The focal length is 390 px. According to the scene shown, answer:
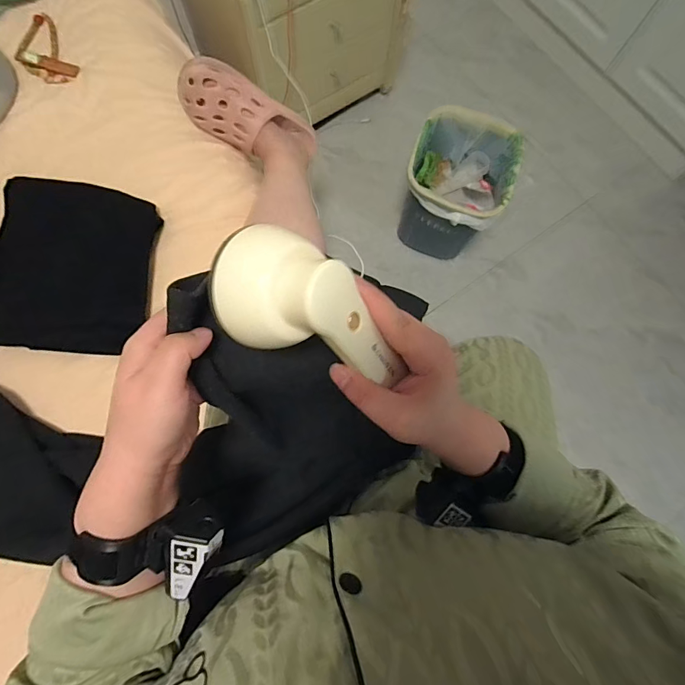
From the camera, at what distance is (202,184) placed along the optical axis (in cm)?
70.3

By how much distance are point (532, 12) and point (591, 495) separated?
5.336 feet

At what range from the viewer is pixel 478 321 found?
1.12 m

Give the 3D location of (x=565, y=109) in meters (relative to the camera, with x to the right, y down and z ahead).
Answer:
(0.770, -0.803, 1.355)

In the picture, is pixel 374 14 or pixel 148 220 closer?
pixel 148 220

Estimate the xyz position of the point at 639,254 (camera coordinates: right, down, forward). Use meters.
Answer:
(0.930, -0.277, 1.232)

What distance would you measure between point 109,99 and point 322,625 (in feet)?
2.90

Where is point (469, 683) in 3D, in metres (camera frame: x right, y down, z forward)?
(0.068, 0.183, 0.211)

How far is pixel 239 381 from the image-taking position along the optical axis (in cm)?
29.6

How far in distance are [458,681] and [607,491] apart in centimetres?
22.9

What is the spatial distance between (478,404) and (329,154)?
3.258 feet

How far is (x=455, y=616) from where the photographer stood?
0.24 metres

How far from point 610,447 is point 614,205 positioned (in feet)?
2.43

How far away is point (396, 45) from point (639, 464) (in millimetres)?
1380

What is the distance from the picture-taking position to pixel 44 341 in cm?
61.9

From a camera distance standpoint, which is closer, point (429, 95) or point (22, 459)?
point (22, 459)

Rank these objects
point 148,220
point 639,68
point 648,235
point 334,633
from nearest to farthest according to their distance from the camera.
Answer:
point 334,633 < point 148,220 < point 639,68 < point 648,235

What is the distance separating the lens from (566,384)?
3.514ft

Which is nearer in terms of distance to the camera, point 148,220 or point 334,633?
point 334,633

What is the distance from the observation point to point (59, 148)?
69.8 centimetres

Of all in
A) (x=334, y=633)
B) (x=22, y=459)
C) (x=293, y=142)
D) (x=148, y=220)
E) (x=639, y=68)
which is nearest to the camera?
(x=334, y=633)

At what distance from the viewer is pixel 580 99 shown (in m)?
1.30

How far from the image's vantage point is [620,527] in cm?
31.8
